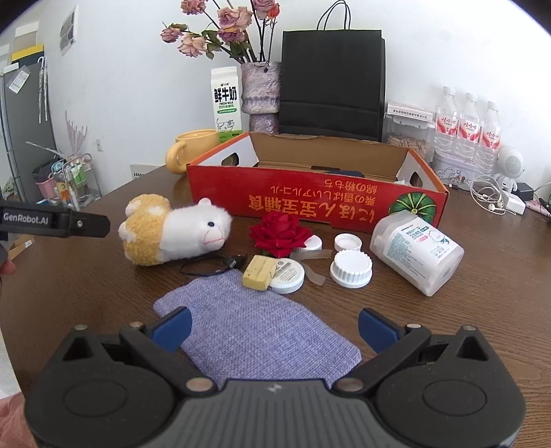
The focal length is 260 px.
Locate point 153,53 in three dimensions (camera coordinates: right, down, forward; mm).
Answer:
(-524, -831, 758)

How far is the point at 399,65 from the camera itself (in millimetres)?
467

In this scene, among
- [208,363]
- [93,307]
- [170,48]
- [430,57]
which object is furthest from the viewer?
[170,48]

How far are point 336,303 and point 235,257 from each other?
10.8cm

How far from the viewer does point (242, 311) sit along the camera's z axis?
0.181m

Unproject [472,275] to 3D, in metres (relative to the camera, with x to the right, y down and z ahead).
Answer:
(0.227, 0.031, 0.231)

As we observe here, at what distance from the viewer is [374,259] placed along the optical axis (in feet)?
0.850

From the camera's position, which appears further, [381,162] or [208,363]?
[381,162]

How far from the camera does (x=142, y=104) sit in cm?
93.6

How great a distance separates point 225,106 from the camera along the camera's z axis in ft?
1.937

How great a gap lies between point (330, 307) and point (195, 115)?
91.4cm

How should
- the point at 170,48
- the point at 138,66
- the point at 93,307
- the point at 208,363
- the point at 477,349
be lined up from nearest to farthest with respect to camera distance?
the point at 477,349 → the point at 208,363 → the point at 93,307 → the point at 170,48 → the point at 138,66

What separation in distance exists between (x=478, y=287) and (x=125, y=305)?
367 millimetres

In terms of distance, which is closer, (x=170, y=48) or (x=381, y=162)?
(x=381, y=162)

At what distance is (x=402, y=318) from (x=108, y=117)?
1621 mm

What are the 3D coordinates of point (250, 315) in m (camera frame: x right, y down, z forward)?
(-0.018, 0.047, 0.177)

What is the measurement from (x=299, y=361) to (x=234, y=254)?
0.145 m

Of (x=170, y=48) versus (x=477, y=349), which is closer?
(x=477, y=349)

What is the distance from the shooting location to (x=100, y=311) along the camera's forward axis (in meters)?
0.201

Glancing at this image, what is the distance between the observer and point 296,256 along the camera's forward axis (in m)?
0.256

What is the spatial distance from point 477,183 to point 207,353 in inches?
24.73

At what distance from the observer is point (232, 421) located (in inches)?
1.70

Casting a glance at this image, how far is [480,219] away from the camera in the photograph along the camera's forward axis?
0.340 metres
